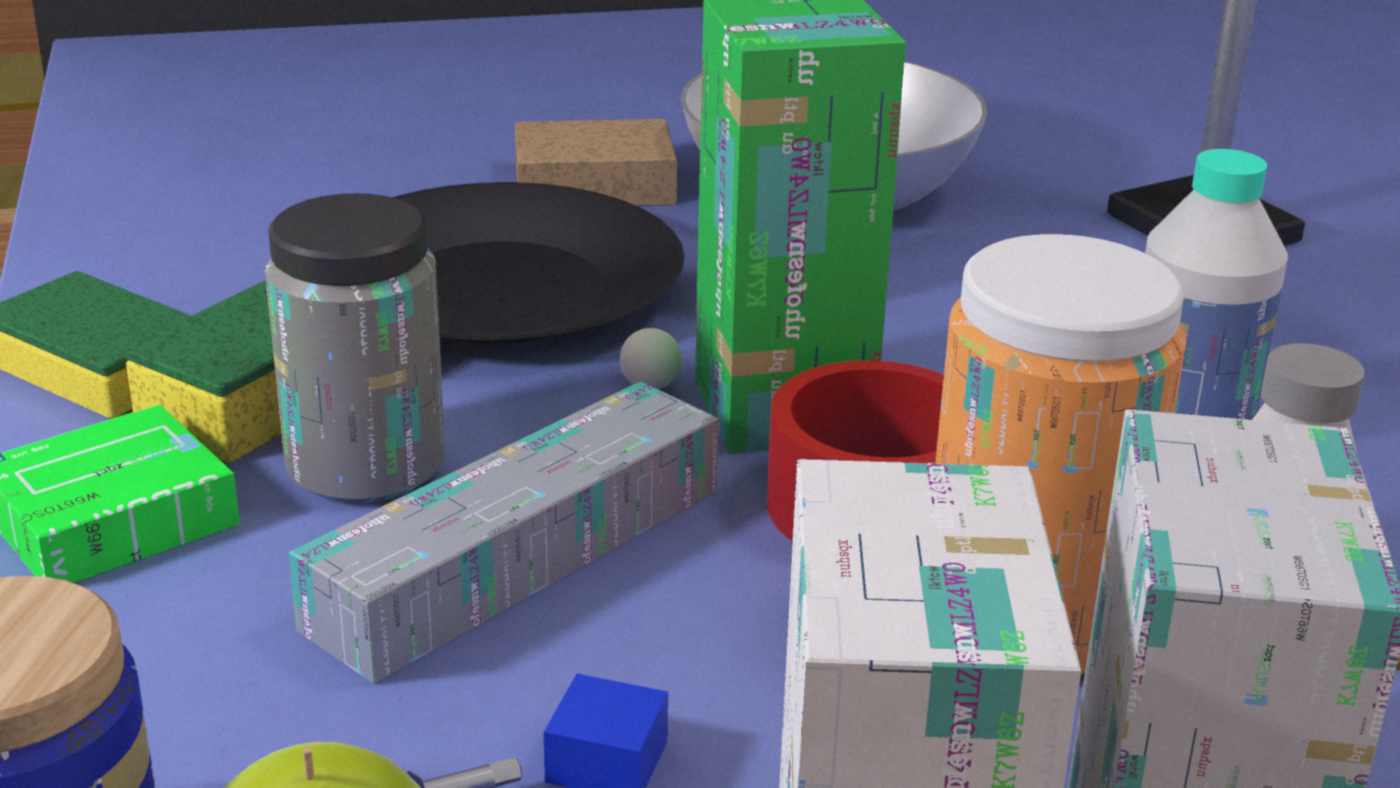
**600mm — is the sponge near (x=79, y=338) closer than that to the camera?**
No

**i need the depth for pixel (x=418, y=654)
I need it in millimetres. Digits only.**
708

**Quick one: depth of the box near (x=112, y=495)? I need it in millimetres. Digits only.**
757

**depth check: pixel (x=1334, y=298) beyond pixel (x=1200, y=305)?**
Yes

**Would you say pixel (x=253, y=309) lies more than 600mm from where the camera is?**
Yes

**Pixel (x=540, y=222) — depth? I need it in millimetres. Digits only.**
1047

**If I'm looking through this camera, how far away is the ball near (x=651, y=358)? I need it in millimetres. Digits only.**
881

